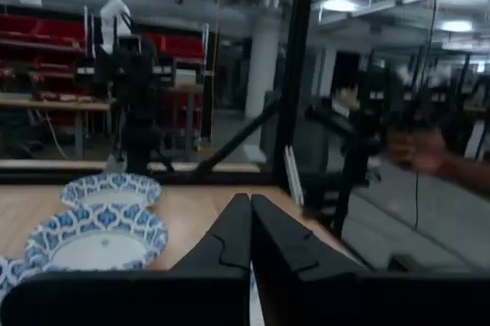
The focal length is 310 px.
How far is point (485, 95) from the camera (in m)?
3.645
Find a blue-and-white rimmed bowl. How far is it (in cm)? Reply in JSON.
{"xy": [104, 188], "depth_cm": 64.4}
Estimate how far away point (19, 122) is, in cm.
333.9
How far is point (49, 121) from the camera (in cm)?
327.9
